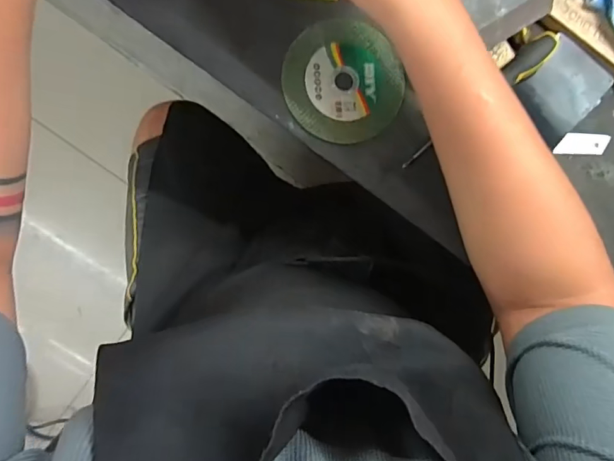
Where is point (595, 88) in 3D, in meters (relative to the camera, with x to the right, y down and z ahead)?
(0.264, -0.130, 0.379)

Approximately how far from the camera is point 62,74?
1.120 metres

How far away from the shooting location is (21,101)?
1.039 feet

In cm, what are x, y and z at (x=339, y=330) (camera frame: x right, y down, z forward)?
(2.5, 7.4, 32.9)

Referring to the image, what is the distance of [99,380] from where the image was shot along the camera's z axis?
261 millimetres

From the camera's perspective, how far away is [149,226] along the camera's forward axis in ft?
1.926

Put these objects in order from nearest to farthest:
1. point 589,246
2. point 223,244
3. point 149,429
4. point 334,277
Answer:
1. point 149,429
2. point 589,246
3. point 334,277
4. point 223,244

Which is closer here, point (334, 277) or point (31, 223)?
point (334, 277)

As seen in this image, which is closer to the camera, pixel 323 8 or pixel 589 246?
pixel 589 246

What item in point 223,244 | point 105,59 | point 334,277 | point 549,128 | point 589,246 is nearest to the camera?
point 589,246

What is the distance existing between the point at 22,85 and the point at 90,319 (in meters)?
0.934

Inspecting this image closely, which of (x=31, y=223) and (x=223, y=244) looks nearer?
(x=223, y=244)

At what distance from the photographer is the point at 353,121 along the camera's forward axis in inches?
15.28

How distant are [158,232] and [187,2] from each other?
11.29 inches

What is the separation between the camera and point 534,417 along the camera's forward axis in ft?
0.883

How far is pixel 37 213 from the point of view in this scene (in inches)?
45.44

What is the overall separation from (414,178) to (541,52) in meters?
0.157

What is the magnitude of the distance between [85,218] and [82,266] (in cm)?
11.5

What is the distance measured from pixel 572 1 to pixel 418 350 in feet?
1.112

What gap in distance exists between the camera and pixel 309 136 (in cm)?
39.5

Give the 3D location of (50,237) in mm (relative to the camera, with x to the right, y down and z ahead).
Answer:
(-587, 16, 1129)

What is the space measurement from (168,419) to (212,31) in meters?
0.296

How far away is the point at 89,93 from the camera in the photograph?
1.145 metres
